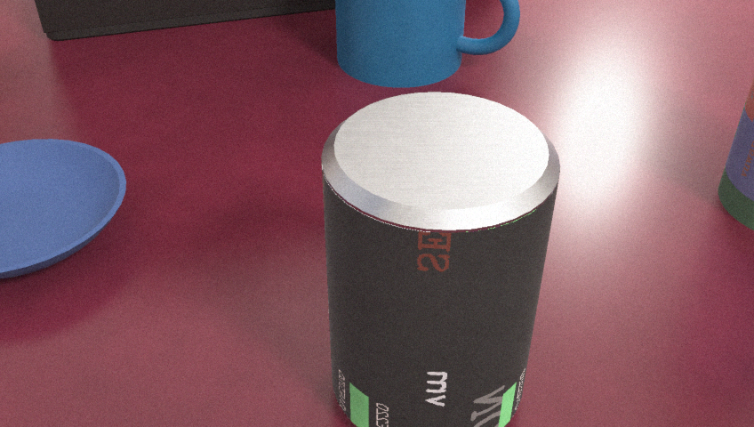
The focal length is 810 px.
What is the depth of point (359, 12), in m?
0.481
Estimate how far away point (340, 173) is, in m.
0.239
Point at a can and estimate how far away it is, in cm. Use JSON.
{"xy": [435, 258], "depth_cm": 22.9}
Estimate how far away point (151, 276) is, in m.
0.365
